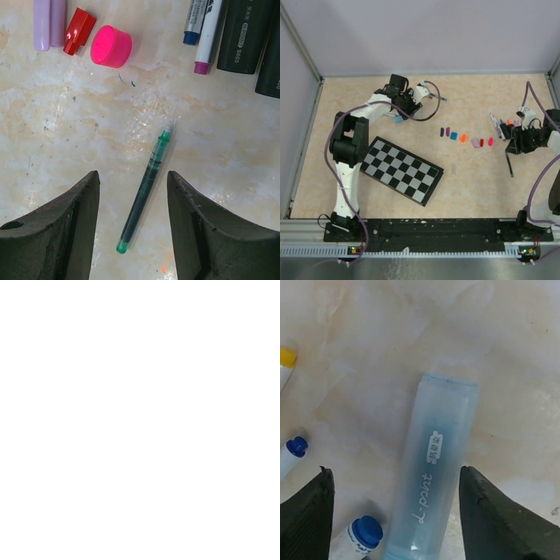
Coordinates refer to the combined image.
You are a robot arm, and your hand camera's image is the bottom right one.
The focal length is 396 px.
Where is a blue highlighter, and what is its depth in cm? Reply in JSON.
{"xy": [426, 499], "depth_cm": 15.8}
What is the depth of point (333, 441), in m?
0.18
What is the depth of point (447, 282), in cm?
15.2
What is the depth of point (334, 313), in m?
0.16
